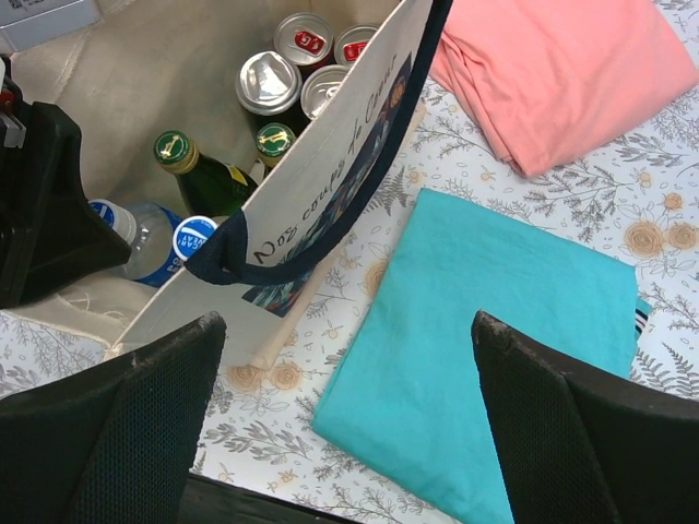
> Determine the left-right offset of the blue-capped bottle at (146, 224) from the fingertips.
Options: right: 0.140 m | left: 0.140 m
left: 0.140 m
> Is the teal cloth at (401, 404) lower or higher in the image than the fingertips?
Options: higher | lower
lower
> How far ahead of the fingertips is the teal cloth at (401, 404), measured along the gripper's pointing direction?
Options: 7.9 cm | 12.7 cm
7.9 cm
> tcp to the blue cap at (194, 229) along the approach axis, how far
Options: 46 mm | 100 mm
100 mm
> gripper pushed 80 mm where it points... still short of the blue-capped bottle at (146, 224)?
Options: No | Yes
Yes
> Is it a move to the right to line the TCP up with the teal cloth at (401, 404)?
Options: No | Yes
Yes
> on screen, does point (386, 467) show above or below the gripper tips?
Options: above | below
below
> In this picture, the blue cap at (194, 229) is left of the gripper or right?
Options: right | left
left
